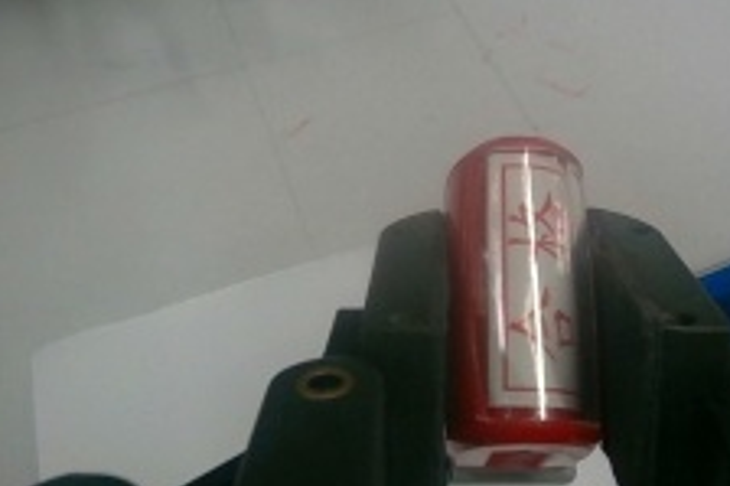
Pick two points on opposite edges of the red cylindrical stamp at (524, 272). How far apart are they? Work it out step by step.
Actual size ≈ 4.5 cm
Opposite edges: (524, 138), (524, 471)
Size in pixels = 471 - 138 = 333 px
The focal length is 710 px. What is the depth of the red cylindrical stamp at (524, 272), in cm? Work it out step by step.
Depth = focal length × actual size / size in pixels = 710 × 4.5 / 333 = 9.6 cm
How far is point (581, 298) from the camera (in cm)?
9.3
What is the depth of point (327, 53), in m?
0.283
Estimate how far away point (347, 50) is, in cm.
28.4
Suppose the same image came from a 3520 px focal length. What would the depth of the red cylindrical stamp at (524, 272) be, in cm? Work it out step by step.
Depth = focal length × actual size / size in pixels = 3520 × 4.5 / 333 = 47.6 cm
